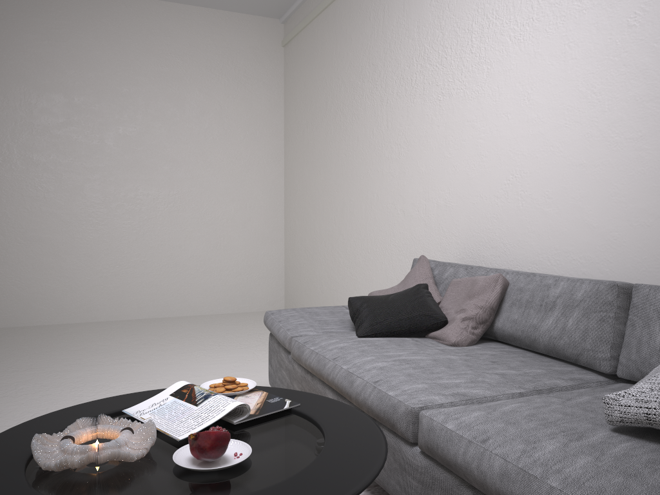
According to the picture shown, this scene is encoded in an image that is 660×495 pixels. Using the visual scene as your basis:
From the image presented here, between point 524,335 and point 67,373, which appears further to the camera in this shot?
point 67,373

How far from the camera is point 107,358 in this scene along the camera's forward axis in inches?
160

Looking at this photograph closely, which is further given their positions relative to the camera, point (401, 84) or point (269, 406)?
point (401, 84)

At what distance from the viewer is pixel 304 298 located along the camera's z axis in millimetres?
5820

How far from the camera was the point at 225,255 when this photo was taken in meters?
6.13

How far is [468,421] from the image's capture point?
149 cm

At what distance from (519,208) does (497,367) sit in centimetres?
112

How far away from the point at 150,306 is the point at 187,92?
2.23 m

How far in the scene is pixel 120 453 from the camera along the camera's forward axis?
1.17 m

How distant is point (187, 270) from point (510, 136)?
403 cm

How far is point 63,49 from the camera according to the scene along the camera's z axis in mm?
5411

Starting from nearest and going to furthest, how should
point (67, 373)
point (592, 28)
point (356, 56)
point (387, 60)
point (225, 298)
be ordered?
point (592, 28), point (67, 373), point (387, 60), point (356, 56), point (225, 298)

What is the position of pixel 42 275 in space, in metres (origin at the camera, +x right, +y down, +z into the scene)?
(-2.94, 0.26, 5.41)

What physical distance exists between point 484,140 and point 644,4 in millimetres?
1064

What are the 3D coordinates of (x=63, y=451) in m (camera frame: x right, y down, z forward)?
(-0.61, 0.43, 1.20)

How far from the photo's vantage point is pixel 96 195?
5575mm

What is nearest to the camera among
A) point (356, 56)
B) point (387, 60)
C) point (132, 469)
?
point (132, 469)

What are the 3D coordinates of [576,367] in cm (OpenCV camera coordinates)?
(81, 44, 208)

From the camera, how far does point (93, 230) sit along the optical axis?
18.3 ft

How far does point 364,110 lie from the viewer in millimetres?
4499

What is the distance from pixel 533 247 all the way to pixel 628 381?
3.08 ft

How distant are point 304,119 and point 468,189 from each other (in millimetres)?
2878

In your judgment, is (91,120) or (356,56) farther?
(91,120)
